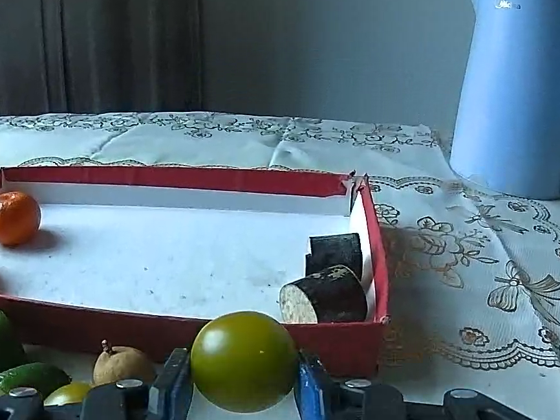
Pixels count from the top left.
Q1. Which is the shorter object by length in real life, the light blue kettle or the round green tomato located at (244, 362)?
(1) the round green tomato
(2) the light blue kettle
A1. 1

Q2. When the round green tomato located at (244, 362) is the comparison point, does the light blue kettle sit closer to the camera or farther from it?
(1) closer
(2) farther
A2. 2

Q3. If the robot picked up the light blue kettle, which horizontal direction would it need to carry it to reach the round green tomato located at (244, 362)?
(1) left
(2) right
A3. 1

